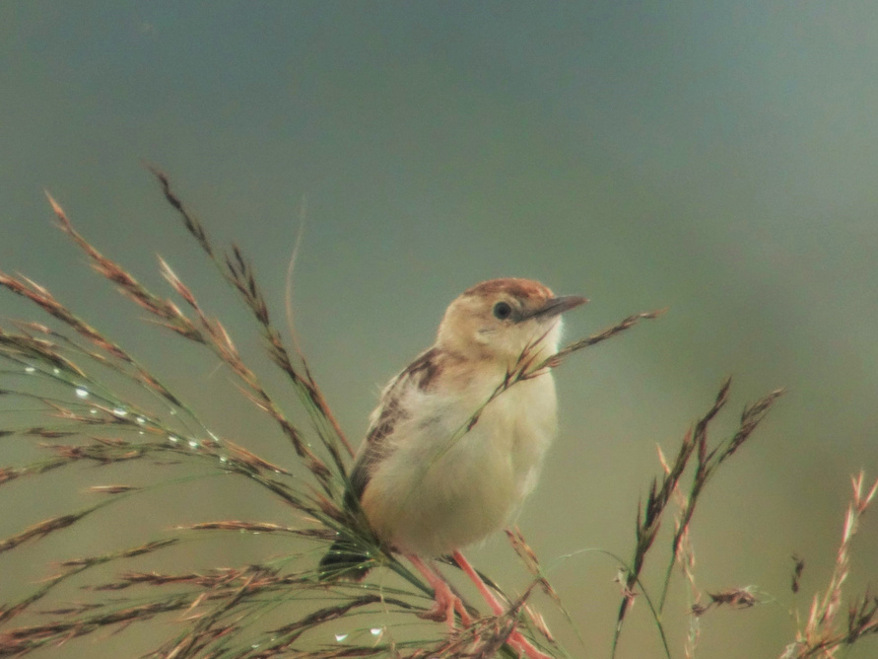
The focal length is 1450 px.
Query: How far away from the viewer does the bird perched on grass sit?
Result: ~25.9 centimetres
